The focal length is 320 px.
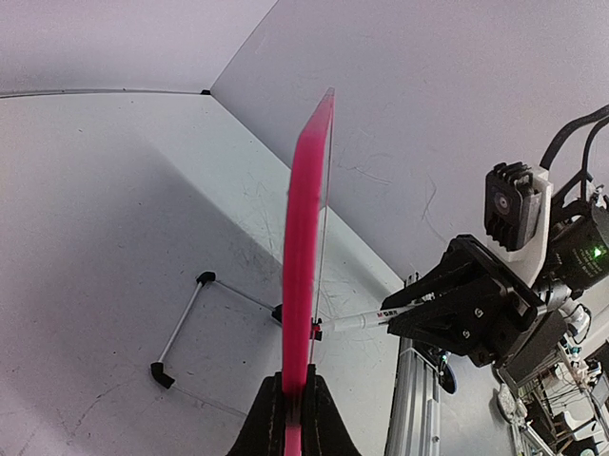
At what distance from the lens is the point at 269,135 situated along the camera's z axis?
81.9 centimetres

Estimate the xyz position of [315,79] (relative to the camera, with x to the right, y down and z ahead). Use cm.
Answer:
(4.7, -35.3, 74.8)

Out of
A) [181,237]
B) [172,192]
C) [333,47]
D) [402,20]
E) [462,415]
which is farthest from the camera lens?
[333,47]

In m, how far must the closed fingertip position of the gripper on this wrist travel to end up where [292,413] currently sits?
0.013

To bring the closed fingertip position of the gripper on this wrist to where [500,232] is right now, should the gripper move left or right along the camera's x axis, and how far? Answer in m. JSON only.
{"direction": "right", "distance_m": 0.134}

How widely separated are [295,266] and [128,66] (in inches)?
25.74

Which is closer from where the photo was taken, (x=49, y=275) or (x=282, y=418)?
(x=282, y=418)

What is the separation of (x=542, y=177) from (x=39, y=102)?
0.603m

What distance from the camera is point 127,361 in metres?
0.243

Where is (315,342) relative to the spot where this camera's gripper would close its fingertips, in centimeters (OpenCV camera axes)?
(2.5, 11.1, 32.4)

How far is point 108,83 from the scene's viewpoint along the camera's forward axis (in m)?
0.523

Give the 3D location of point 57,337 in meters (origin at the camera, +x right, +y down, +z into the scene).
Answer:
(-0.202, 0.098, 0.210)

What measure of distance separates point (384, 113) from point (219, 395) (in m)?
0.673

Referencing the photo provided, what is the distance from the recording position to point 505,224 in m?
0.180

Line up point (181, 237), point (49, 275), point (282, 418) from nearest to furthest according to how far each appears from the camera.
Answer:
point (282, 418) → point (49, 275) → point (181, 237)

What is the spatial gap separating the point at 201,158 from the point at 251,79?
355 millimetres

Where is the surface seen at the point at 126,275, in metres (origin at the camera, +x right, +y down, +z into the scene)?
(-0.178, 0.057, 0.304)

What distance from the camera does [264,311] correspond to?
0.404 meters

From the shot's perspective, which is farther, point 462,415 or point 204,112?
point 204,112

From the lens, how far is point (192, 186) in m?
0.488

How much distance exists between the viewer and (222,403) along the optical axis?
273 mm

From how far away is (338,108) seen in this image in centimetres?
75.0

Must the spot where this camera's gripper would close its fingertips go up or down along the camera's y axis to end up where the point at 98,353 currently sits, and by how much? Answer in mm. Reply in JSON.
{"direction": "down", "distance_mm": 62}

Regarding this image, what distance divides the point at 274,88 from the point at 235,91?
114mm

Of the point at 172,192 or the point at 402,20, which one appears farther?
the point at 402,20

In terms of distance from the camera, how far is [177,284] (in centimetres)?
34.3

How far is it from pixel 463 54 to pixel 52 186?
0.816 meters
